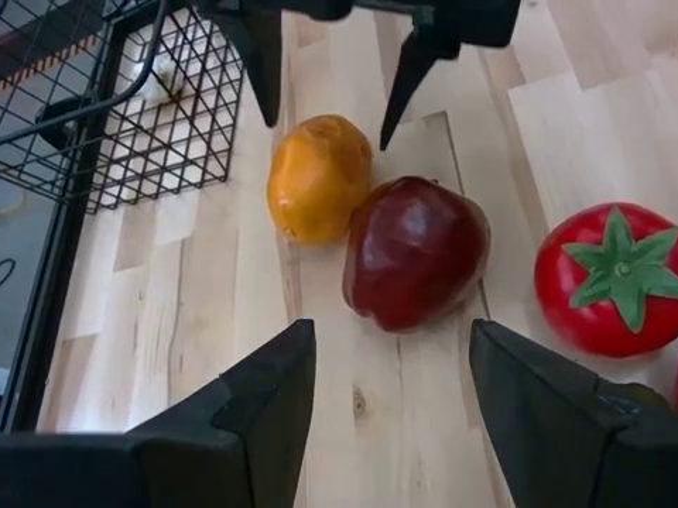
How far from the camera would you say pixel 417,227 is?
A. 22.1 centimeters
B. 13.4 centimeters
A
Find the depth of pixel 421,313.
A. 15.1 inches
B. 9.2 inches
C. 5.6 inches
B
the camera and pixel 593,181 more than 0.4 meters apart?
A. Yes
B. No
B
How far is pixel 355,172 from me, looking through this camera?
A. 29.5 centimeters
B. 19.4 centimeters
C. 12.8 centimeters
A
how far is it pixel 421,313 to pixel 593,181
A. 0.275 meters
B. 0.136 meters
B
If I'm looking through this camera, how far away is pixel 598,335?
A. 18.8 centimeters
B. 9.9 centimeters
A
